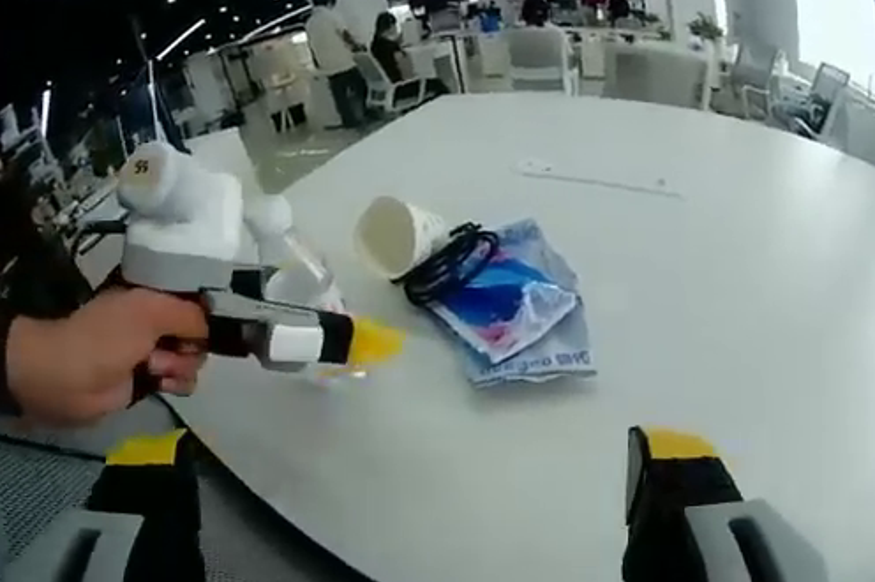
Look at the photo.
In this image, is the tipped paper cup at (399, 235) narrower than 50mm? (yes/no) No
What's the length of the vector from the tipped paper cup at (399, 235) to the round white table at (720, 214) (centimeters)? About 45.7cm
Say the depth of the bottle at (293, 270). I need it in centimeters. About 26.0cm
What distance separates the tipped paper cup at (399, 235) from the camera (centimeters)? About 34.3cm
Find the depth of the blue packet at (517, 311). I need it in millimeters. About 289mm
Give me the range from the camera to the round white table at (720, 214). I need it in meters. About 0.388m
